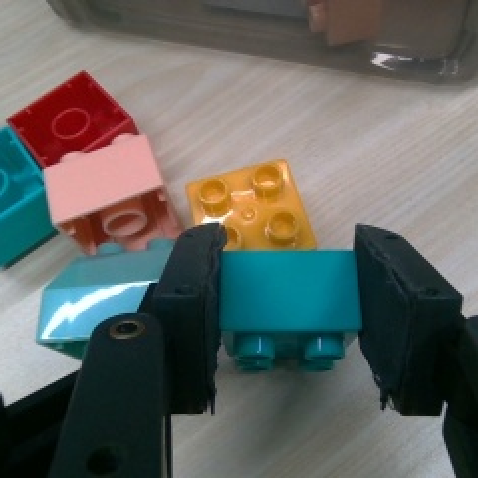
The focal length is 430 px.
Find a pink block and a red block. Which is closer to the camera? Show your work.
Pink block: at (112, 206), depth ≈ 12.0 cm
Red block: at (76, 118), depth ≈ 14.6 cm
Depths: 12.0 < 14.6
Answer: pink block
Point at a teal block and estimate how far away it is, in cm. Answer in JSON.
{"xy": [289, 313], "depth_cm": 8.9}
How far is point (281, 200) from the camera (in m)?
0.127
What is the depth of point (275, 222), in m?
0.118
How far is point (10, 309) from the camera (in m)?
0.139
